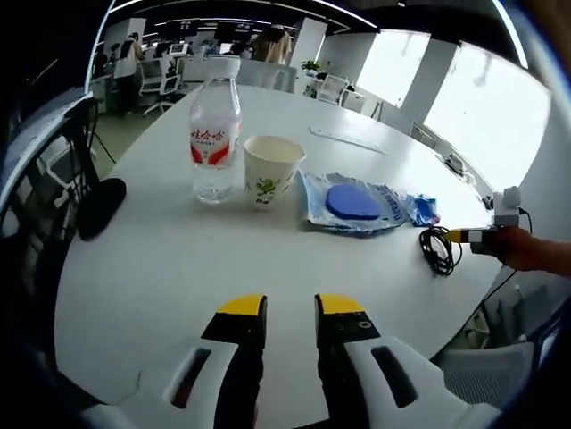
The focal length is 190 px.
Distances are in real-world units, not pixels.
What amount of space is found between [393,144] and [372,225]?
67.3 centimetres

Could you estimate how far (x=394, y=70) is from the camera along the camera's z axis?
2.541 meters

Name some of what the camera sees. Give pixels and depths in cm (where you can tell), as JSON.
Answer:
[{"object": "white table", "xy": [178, 277], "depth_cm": 15.7}, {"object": "paper cup", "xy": [274, 170], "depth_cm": 19.9}, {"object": "black cable coil", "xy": [438, 251]}, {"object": "thin pale strip", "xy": [345, 136], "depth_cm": 57.6}, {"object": "water bottle", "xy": [215, 134]}]

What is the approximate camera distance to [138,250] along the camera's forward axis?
15.7 cm

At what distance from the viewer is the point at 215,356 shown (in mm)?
51

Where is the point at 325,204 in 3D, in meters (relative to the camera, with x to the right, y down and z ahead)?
(0.052, -0.013, 0.283)

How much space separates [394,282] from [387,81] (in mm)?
4209

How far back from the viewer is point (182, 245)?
7.18 inches

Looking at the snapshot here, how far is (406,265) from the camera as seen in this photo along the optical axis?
0.822 ft

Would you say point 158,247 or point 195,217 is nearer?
point 158,247

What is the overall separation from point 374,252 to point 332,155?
266mm

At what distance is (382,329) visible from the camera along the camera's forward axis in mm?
171

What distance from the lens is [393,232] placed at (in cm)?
29.8

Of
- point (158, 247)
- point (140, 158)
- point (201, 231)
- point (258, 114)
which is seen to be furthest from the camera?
point (258, 114)

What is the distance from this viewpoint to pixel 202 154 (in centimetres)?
17.4

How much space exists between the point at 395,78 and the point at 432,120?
133.6 centimetres

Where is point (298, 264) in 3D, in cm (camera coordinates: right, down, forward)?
(0.8, 5.9, 20.9)

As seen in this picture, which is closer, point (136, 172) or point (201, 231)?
point (201, 231)
